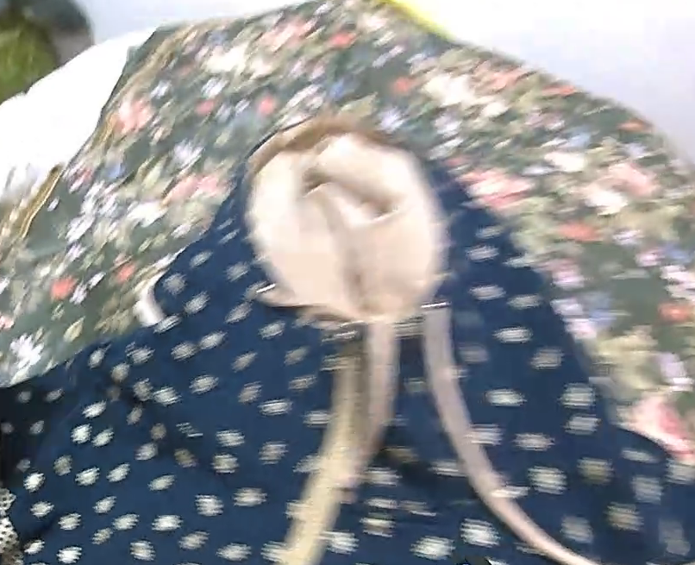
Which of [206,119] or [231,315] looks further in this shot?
[206,119]

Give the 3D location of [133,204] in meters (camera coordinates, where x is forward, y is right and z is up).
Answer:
(0.443, -0.185, 0.076)

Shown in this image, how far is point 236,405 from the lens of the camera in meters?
0.277

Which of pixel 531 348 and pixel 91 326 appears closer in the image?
pixel 531 348

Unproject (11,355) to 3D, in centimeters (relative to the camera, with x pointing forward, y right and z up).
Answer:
(33.1, -24.5, -4.5)

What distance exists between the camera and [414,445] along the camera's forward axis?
0.229m

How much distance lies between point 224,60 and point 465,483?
0.546 m

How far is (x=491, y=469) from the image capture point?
9.25 inches

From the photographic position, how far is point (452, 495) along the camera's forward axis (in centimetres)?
22.7

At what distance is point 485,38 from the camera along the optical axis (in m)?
1.248

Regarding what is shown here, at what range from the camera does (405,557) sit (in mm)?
214

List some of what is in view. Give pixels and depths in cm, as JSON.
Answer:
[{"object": "floral cover", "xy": [519, 110], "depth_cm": 53.6}]

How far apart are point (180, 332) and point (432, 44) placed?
1.618 feet

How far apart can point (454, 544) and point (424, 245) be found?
0.151 meters

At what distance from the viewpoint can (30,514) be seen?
0.248 meters

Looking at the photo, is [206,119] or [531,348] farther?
[206,119]

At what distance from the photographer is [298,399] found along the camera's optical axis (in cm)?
27.3

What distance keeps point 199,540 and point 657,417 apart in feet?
0.878
